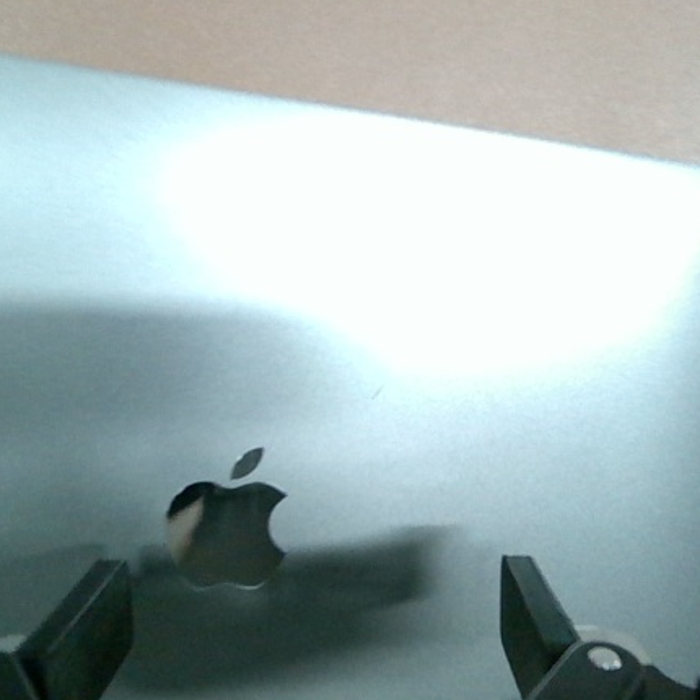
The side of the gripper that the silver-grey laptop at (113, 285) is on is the left.
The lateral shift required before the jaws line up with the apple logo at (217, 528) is 27 millimeters left.
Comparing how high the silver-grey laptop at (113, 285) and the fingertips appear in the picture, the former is higher.
